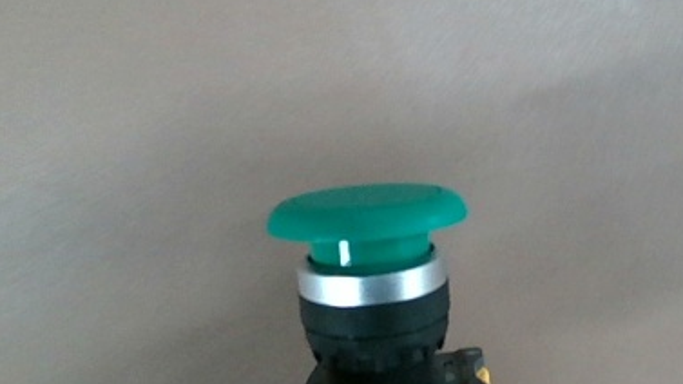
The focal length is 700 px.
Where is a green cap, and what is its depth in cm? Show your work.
Position in the image: (361, 230)
Edge pixels: (267, 228), (444, 228)
Apparent span = 444 - 267 = 177 px
Physical span ≈ 3.5 cm
Depth = focal length · physical span / apparent span = 700 · 3.5 / 177 = 13.8 cm
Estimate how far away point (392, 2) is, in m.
0.22
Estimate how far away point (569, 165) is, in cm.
22.9
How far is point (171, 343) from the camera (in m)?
0.24
